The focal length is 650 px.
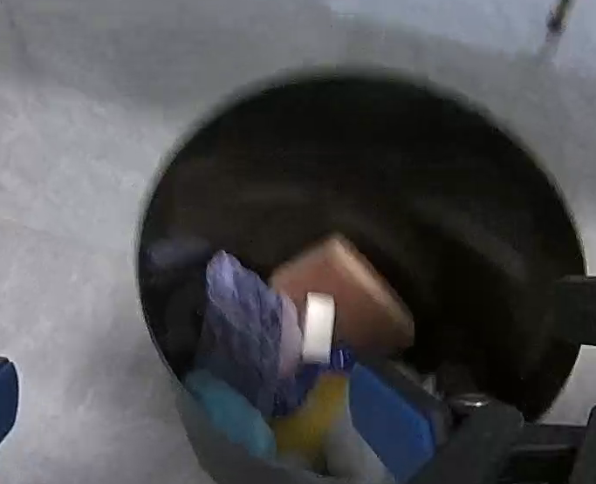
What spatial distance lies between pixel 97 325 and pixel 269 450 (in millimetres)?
228

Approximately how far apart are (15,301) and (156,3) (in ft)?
1.355

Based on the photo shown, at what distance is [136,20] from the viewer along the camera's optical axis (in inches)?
28.86

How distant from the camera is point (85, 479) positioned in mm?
487

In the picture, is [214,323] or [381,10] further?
[381,10]

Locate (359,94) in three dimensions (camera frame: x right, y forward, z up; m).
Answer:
(0.036, 0.363, 0.083)

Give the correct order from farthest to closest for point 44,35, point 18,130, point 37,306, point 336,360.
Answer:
1. point 44,35
2. point 18,130
3. point 37,306
4. point 336,360

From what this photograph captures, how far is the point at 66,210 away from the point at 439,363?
14.68 inches

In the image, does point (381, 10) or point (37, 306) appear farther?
point (381, 10)

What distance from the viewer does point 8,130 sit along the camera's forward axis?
0.641 metres

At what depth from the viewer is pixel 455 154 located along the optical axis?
378 millimetres

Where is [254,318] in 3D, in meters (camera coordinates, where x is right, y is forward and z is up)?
(-0.026, 0.401, -0.047)

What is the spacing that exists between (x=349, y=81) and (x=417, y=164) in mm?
81

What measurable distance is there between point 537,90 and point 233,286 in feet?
1.690

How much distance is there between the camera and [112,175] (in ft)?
2.053

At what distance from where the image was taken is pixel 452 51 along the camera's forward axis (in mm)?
759

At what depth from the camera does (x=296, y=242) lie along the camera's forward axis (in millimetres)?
493

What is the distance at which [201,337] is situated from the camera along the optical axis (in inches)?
16.56

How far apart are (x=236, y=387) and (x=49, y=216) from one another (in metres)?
0.299

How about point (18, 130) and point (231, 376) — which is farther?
point (18, 130)

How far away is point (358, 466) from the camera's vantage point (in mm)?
394

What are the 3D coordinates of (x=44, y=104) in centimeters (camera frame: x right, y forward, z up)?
(-27.3, 66.1, 15.1)

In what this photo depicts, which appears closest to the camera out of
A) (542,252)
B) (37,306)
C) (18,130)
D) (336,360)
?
(542,252)
